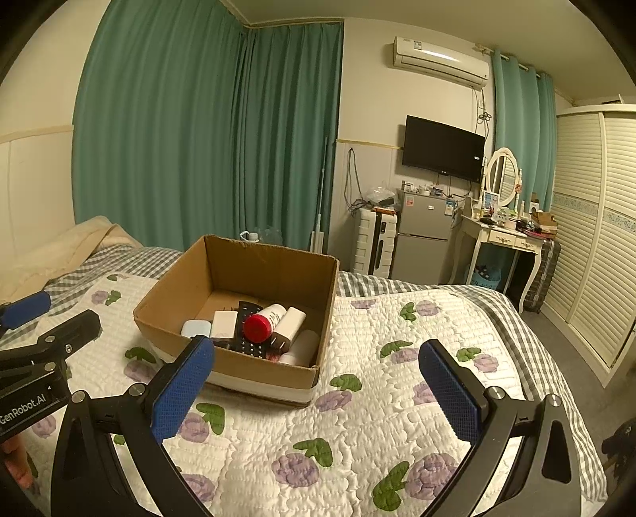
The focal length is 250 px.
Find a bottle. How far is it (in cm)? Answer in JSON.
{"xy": [259, 325], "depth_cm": 29.3}
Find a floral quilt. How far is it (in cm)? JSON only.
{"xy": [374, 446], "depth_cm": 18.1}
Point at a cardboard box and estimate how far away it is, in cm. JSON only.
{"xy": [217, 273], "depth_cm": 39.6}
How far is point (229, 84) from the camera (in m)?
1.59
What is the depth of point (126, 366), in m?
0.25
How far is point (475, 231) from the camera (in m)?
1.52
